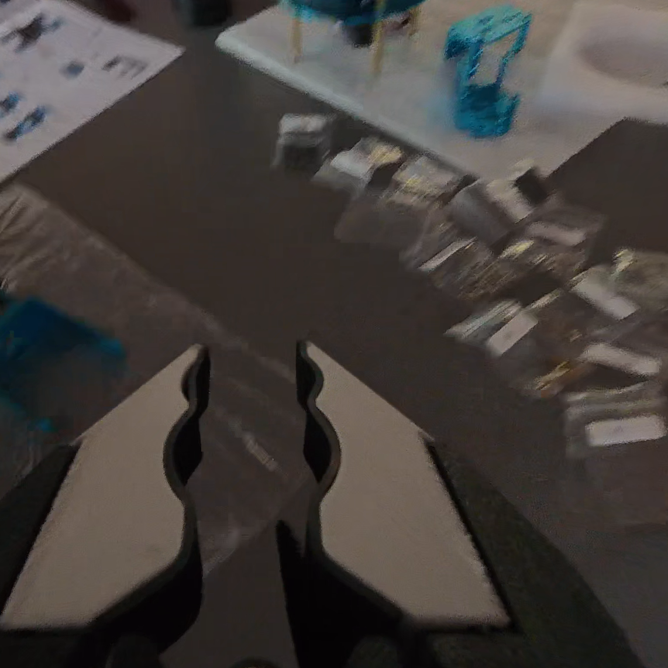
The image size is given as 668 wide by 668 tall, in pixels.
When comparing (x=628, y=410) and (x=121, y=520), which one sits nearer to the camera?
(x=121, y=520)

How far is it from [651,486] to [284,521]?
160 mm

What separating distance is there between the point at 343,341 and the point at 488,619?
0.668ft

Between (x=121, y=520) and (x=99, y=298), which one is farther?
(x=99, y=298)

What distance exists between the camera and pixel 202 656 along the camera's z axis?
0.167 meters

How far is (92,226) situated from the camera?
31.3 centimetres

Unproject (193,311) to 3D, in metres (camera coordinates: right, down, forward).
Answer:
(-0.085, -0.012, 0.272)

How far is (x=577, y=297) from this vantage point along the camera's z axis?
28.5 centimetres

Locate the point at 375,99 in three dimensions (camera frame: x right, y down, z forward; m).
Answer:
(0.025, -0.173, 0.394)

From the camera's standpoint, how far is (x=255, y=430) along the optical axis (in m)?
0.228

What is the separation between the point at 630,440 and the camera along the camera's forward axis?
9.12 inches

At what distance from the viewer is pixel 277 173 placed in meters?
0.347

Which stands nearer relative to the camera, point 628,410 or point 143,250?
point 628,410

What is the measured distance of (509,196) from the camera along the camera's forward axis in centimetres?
32.1

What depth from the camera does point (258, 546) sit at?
0.639 ft

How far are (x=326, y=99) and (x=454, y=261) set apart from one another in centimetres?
19.2

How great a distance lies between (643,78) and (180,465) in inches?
17.61

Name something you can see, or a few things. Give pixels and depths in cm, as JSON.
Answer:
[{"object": "foam block", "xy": [646, 66], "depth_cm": 41.6}]
